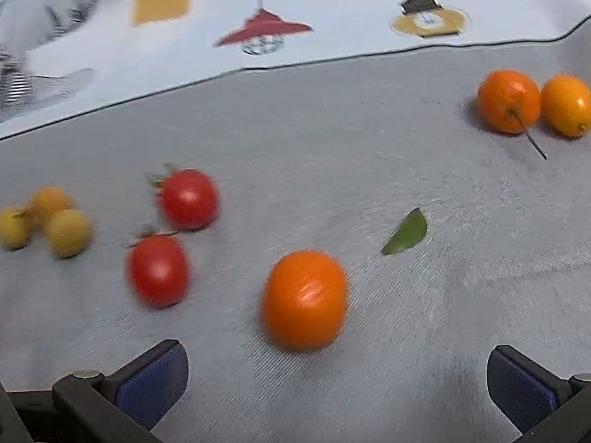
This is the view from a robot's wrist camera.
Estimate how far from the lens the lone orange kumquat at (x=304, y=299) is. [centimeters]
18.1 cm.
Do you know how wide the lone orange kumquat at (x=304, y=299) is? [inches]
1.3 in.
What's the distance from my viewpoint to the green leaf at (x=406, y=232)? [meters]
0.233 m.
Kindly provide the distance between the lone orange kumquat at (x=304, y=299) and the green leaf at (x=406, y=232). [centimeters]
7.4 cm.
